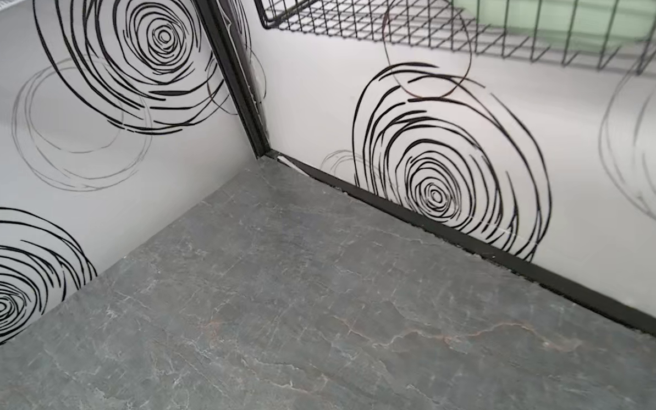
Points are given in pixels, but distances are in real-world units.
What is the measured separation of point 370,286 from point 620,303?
0.28 m

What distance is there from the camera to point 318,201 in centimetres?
62.6

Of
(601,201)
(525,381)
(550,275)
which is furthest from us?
(550,275)

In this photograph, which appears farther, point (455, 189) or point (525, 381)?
point (455, 189)

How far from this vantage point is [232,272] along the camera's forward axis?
0.55 metres

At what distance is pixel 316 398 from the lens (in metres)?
0.38

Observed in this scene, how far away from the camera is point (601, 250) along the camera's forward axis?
398 mm

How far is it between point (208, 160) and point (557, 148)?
0.62 meters

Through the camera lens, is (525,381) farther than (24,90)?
No

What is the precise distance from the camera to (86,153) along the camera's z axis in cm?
62.6

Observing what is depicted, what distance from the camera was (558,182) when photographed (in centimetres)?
40.1

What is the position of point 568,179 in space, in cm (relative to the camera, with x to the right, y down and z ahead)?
(25.0, -2.2, 39.1)

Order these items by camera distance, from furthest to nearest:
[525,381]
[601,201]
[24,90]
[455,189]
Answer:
1. [24,90]
2. [455,189]
3. [601,201]
4. [525,381]

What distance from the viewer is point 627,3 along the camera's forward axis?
14.8cm

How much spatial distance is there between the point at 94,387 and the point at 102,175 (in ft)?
1.14

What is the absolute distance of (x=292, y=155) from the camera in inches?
31.53

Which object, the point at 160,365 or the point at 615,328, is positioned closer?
the point at 615,328

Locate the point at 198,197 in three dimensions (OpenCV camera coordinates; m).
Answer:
(-0.276, -0.011, 0.783)

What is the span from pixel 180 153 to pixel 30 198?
250 millimetres

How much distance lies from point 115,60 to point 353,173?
428 mm

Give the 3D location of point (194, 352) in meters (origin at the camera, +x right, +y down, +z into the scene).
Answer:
(-0.172, 0.179, 0.456)

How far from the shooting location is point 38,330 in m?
0.55

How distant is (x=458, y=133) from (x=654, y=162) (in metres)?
0.19
